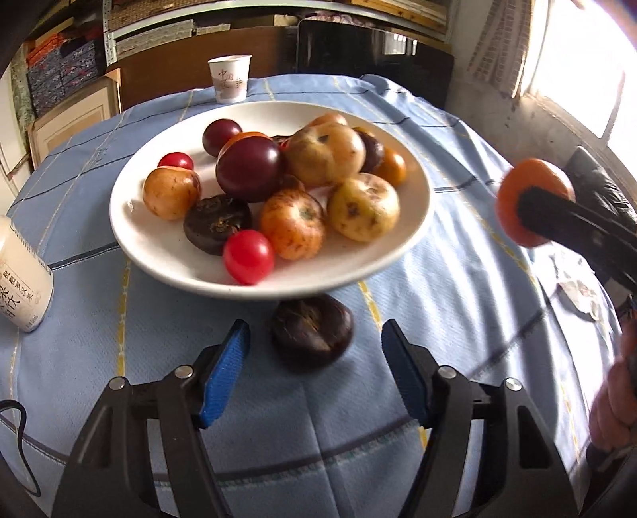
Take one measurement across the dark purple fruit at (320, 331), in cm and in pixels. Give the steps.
Real size ≈ 3.9 cm
Opposite edges: (272, 340), (353, 326)
Size in pixels = √((353 − 272)² + (340 − 326)²) = 82 px
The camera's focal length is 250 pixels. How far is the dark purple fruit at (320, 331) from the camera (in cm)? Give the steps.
Distance from the camera = focal length × real size ÷ size in pixels = 250 × 3.9 ÷ 82 = 11.9 cm
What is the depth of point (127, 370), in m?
0.10
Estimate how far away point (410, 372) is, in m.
0.08
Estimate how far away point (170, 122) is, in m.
0.29
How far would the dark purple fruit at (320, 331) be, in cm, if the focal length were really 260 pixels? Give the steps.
Distance from the camera = focal length × real size ÷ size in pixels = 260 × 3.9 ÷ 82 = 12.4 cm
